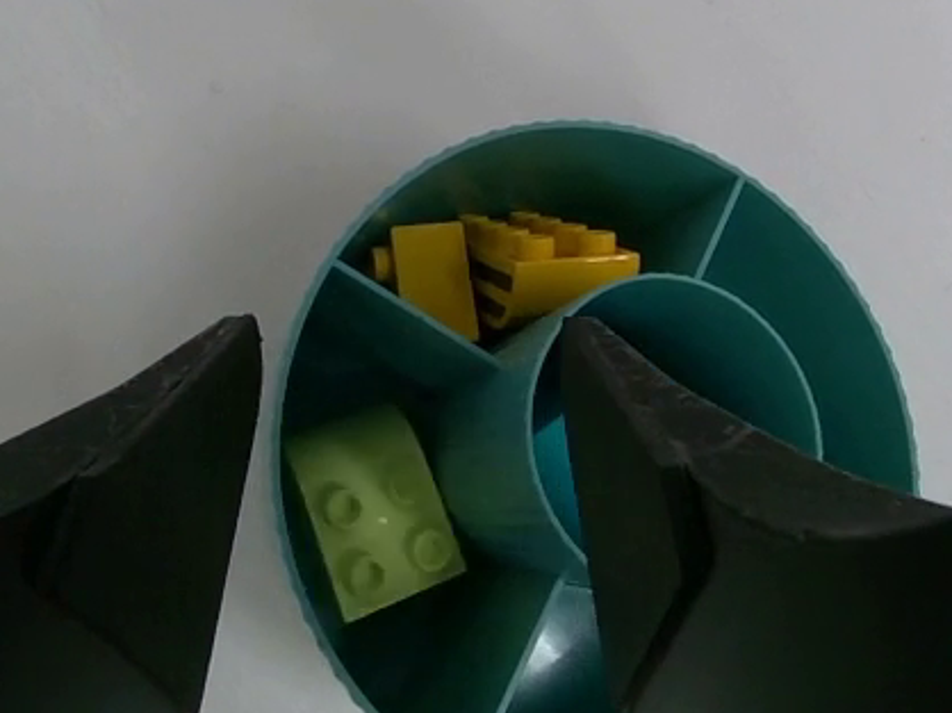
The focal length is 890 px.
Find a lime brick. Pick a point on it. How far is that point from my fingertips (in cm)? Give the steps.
Where the fingertips would meet: pixel (404, 335), depth: about 14.9 cm
Lime brick: pixel (372, 518), depth: about 20.6 cm
Forward = object depth - fingertip depth = 20.6 - 14.9 = 5.7 cm
Right of the fingertips: about -1.0 cm
Down from the fingertips: about 4.9 cm
Total distance = sqrt(forward^2 + right^2 + down^2) = sqrt(5.7^2 + (-1.0)^2 + 4.9^2) = 7.6 cm
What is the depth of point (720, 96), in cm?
33.9
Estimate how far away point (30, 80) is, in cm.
27.6
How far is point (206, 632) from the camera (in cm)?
11.9
